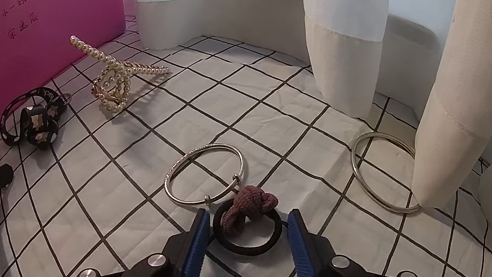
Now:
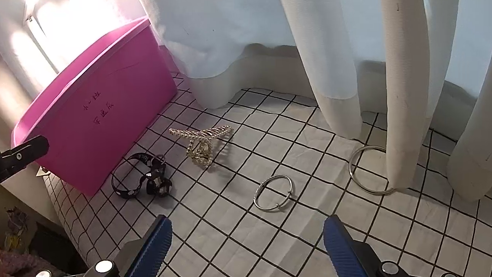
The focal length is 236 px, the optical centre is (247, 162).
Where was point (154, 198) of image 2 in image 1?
[35, 150]
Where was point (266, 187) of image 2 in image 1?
[195, 162]
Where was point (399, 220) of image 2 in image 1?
[426, 261]
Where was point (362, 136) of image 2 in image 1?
[370, 119]
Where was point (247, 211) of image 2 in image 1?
[149, 198]
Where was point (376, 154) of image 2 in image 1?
[392, 150]
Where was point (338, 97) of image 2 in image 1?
[356, 35]
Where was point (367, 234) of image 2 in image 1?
out of view
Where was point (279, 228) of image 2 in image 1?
hidden
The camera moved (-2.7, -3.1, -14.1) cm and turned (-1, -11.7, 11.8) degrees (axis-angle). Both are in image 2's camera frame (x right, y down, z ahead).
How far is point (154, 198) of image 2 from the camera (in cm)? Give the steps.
Same point in image 1: (35, 150)
Lens distortion: too large to triangulate
Depth: about 33.9 cm
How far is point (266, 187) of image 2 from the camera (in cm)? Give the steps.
Same point in image 1: (195, 162)
Lens distortion: small
With the camera's turn undone = (195, 162) rotated by (1, 11.7, -11.8) degrees = (244, 163)
Shift in y = 163 - 187 = -24 px
Pixels from centre = 163 - 162 = 1 px
Depth = (focal length * move down - pixels from centre * move ahead) / shift = (236 * (-3.1) - 1 * (-14.1)) / (-24) = (-731.6 - (-14.1)) / (-24) = -717.5 / (-24) = 29.9 cm
